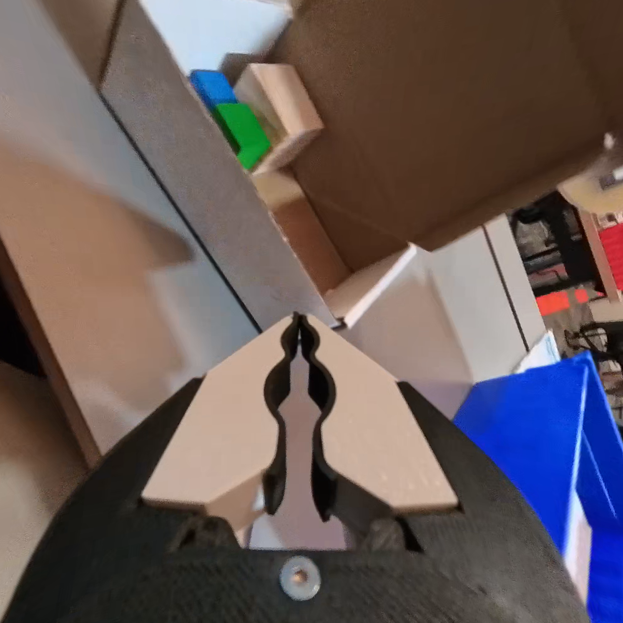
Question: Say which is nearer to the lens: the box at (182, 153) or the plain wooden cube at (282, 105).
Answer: The box sits closer.

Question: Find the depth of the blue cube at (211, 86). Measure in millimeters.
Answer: 183 mm or so.

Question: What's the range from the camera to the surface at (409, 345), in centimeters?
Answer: I'd say 30.1 cm.

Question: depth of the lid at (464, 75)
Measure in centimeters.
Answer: The camera is 17.4 cm from the lid at (464, 75).

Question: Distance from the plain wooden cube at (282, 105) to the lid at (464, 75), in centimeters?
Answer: Roughly 9.1 cm in a straight line.

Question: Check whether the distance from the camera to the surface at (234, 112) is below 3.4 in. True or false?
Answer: false

